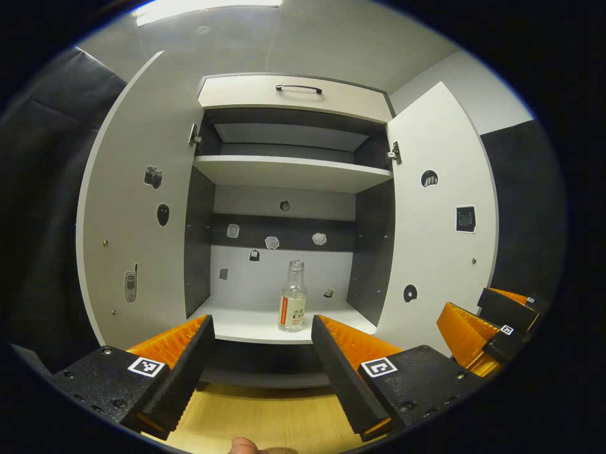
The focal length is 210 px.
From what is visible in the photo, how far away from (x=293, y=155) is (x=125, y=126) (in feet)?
1.85

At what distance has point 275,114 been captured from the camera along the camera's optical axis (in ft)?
1.40

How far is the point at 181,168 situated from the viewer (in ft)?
1.06

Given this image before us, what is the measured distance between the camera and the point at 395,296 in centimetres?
38.7

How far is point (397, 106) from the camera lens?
1.542ft

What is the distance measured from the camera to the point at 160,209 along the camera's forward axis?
0.26m

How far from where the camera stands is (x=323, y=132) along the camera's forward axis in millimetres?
529

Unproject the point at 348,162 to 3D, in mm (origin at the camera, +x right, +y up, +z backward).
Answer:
(174, 260, -689)

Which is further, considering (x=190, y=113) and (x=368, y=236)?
(x=368, y=236)

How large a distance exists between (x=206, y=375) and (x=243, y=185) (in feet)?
2.22

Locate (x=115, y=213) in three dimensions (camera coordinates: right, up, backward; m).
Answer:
(-0.208, 0.019, -0.154)

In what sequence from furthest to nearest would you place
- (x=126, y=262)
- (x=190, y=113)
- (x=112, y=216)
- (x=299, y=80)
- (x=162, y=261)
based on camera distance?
(x=299, y=80)
(x=190, y=113)
(x=162, y=261)
(x=126, y=262)
(x=112, y=216)

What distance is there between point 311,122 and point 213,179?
13.36 inches

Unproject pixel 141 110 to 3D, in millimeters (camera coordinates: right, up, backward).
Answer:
(-199, 182, -156)

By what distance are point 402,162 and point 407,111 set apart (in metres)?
0.14

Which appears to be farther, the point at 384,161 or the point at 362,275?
the point at 362,275

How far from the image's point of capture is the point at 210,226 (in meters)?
0.59

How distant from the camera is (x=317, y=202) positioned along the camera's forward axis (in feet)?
2.23

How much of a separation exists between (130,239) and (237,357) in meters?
0.53

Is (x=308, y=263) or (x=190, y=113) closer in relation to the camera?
(x=190, y=113)

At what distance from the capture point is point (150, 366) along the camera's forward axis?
0.160ft

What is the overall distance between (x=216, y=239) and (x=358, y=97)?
653 mm

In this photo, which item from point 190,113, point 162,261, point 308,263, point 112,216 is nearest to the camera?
point 112,216
